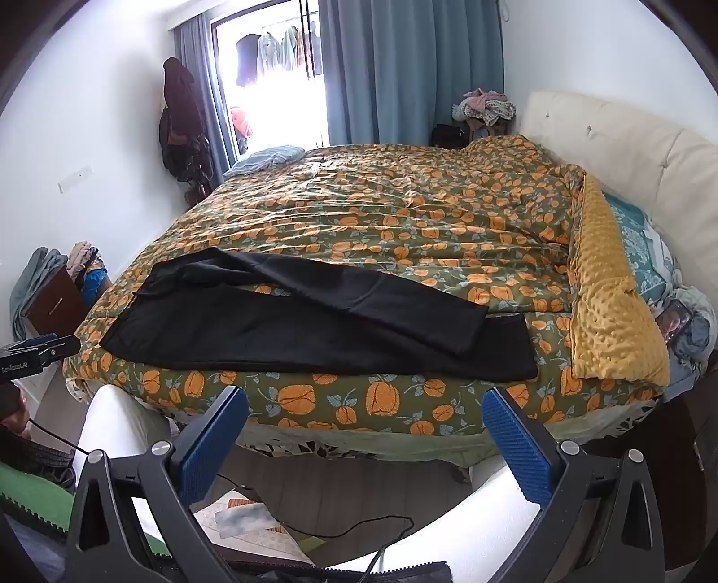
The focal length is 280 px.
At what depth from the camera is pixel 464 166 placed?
116.8cm

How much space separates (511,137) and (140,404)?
1.86 m

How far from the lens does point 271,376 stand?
0.39 m

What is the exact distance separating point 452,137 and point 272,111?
213.1 centimetres

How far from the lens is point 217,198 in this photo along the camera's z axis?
45.76 inches

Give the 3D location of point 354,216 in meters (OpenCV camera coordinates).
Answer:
(-0.027, -0.277, 0.801)

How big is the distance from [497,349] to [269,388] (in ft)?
1.15

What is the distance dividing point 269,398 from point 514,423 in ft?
1.17

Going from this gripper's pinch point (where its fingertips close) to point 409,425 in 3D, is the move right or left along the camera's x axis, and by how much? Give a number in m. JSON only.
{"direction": "right", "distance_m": 0.065}

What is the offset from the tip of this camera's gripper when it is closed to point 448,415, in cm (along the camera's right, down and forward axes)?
(12.0, 11.6, 23.0)

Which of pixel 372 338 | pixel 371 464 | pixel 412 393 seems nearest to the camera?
pixel 412 393

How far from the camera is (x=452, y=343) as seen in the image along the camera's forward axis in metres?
0.41

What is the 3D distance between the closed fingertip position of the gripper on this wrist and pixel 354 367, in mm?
272

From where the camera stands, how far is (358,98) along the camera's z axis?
2.01 meters

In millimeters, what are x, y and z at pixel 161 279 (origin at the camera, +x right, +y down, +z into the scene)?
(-545, -78, 599)

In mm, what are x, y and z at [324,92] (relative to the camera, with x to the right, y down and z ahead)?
(-370, -2054, 2018)

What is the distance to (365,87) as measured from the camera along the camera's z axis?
191.5 cm

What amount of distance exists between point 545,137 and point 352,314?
4.689 feet

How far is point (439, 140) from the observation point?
215.5cm

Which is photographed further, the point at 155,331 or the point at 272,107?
the point at 272,107

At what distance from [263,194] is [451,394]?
1072mm

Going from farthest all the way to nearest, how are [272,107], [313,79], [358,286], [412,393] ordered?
[272,107] → [313,79] → [358,286] → [412,393]

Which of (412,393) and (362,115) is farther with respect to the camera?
(362,115)

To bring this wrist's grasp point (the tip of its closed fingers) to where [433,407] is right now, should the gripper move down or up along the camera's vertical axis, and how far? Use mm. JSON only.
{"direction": "down", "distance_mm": 103}

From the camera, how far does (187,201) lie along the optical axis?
2.48 metres

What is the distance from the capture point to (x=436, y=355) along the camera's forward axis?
396 mm

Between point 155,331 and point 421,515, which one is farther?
point 421,515
